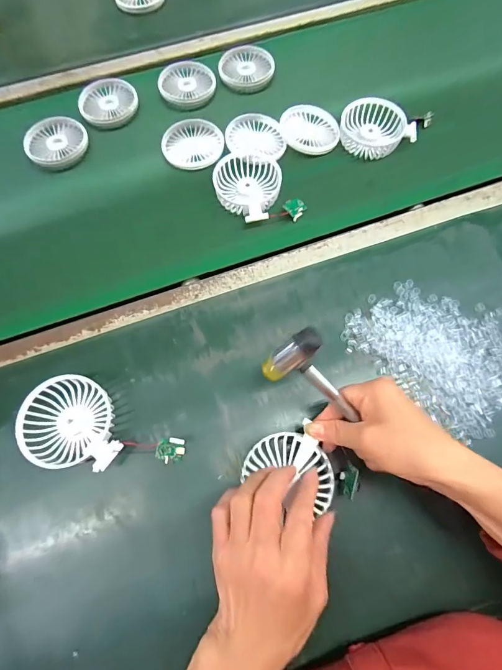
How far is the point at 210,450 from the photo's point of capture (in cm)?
37.0

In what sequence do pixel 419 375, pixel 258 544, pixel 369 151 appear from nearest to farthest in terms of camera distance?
1. pixel 258 544
2. pixel 419 375
3. pixel 369 151

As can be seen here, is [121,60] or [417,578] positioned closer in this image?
[417,578]

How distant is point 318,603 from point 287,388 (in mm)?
189

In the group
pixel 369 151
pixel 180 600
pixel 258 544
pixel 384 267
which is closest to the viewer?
pixel 258 544

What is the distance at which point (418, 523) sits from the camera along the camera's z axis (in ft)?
1.159

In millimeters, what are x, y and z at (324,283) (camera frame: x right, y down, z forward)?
(90, -63, 432)

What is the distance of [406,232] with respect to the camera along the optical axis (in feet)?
1.503

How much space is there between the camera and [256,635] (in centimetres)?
25.9

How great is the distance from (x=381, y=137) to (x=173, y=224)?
1.058 ft

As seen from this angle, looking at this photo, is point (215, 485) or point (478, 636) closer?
point (478, 636)

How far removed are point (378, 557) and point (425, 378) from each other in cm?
18.5

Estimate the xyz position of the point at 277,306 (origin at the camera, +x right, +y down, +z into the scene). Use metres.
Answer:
(0.031, -0.034, 0.420)

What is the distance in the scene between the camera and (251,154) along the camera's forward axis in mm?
491

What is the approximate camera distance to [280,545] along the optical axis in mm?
264

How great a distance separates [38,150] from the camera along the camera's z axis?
50.8cm

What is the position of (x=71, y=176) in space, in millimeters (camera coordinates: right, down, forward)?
(-251, -220, 493)

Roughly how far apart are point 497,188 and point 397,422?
40.0cm

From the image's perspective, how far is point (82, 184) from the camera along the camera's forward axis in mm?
483

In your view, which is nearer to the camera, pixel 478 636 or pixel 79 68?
pixel 478 636

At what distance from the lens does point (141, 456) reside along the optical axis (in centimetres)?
36.6

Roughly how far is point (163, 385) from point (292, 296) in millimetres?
183

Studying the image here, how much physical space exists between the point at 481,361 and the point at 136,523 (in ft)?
1.325
